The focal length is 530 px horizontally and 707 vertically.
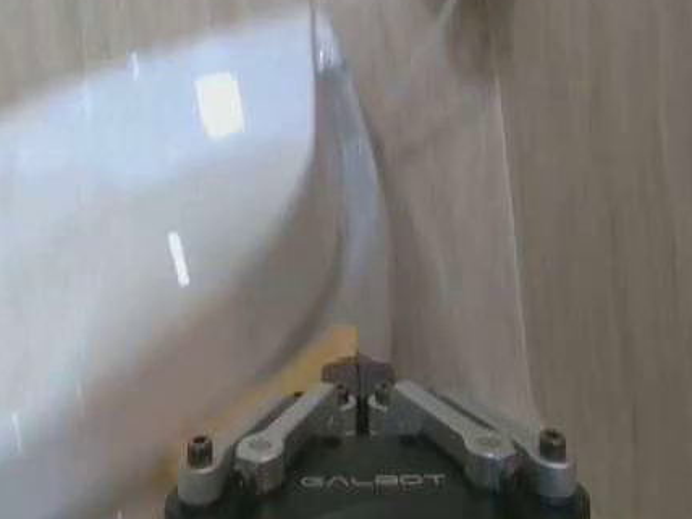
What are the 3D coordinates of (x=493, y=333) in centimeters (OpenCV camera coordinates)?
(23.8, 8.8, 85.3)

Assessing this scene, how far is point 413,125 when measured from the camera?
798 millimetres

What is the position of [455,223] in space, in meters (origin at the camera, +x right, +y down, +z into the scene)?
(0.172, -0.044, 0.826)

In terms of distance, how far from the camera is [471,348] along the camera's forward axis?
0.857 metres

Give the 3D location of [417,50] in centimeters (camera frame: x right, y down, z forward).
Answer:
(10.8, -23.8, 77.7)

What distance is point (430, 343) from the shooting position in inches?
33.80

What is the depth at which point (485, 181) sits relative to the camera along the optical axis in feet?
2.669

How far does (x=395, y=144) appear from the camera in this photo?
80.5 cm

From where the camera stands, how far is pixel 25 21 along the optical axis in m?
0.759

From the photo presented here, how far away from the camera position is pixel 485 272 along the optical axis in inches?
32.93

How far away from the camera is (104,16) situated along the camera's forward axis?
0.763 metres

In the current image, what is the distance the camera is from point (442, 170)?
811 millimetres

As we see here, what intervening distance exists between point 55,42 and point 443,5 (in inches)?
23.19
